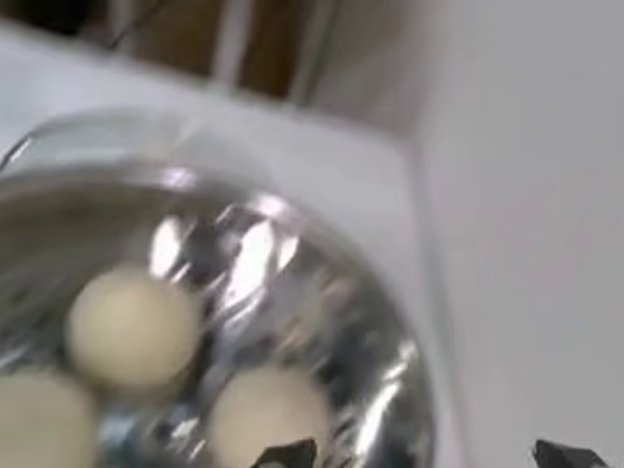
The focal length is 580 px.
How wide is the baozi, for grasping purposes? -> 7 cm
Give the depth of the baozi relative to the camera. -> 34 cm
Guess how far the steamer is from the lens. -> 40 cm
